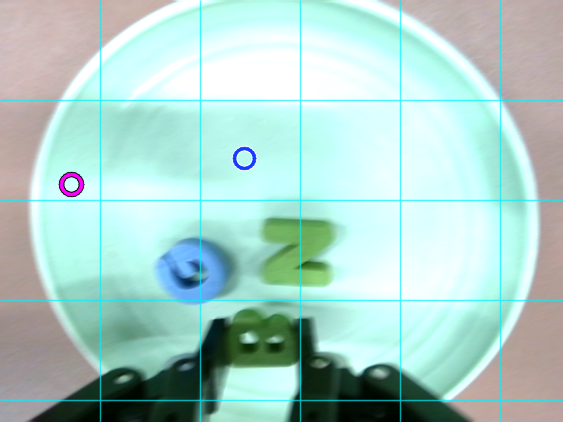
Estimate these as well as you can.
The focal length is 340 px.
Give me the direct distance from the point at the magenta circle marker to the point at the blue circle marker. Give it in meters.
Somewhere around 0.072 m.
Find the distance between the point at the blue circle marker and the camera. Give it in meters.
About 0.145 m from the camera.
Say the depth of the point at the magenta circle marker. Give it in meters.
I'd estimate 0.140 m.
